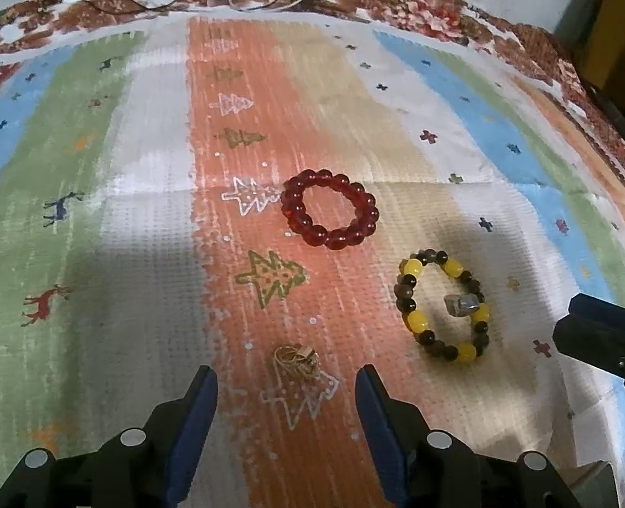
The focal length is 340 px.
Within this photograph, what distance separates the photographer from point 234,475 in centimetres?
13.1

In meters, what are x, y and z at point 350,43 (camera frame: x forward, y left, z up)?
(0.465, -0.065, 0.335)

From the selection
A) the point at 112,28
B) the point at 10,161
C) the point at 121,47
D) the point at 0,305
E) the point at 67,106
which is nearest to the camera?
the point at 0,305

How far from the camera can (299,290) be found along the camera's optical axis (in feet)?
0.656

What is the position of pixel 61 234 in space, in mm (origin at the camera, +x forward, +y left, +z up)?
(186, 169, 18)

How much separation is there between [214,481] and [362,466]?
0.074 m

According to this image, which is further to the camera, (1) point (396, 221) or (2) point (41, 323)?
(1) point (396, 221)

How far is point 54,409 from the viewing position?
0.125m

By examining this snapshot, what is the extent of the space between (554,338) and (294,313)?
0.460ft

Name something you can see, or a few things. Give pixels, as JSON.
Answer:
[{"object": "silver ring", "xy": [463, 305]}, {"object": "small gold ring", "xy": [295, 360]}, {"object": "red bead bracelet", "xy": [328, 209]}]

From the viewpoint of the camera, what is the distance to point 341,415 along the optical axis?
0.528ft

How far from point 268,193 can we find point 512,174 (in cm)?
28.3

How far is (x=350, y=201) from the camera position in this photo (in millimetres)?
251

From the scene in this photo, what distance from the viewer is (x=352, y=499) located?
0.442 ft

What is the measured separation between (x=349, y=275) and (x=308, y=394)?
8.0cm

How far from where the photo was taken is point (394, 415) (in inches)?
3.35

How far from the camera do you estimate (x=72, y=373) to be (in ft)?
0.457

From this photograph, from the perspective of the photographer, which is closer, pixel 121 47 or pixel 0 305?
pixel 0 305
